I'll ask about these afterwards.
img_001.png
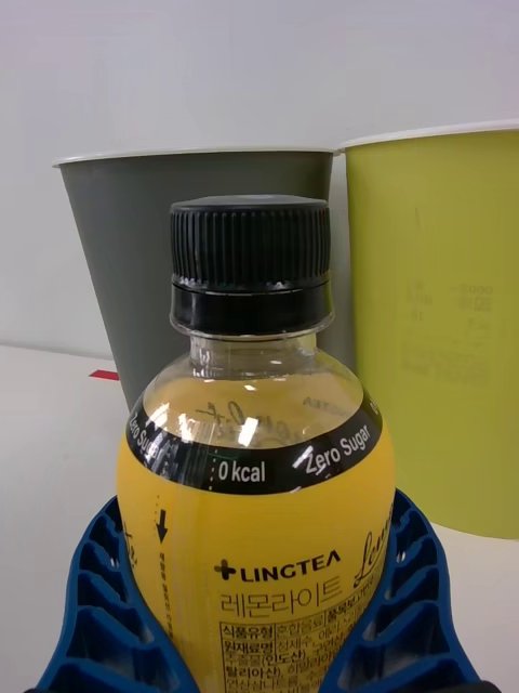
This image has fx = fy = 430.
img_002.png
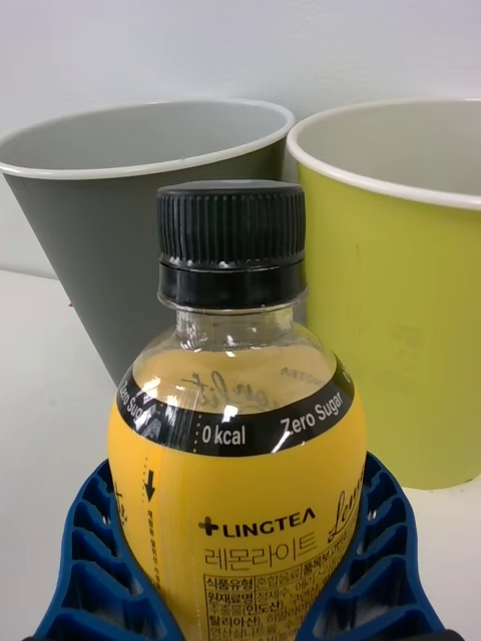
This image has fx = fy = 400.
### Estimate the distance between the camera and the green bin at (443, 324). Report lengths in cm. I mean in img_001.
It's roughly 22.1 cm from the lens.

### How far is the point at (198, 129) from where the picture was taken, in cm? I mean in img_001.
Somewhere near 41.1 cm.

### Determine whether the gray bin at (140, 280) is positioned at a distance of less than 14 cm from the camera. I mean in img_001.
no

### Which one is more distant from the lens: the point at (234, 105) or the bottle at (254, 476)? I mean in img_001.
The point at (234, 105) lies farther out.

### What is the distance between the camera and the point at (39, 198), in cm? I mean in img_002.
I'd estimate 22.1 cm.

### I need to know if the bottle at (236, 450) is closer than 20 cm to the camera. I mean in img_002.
yes

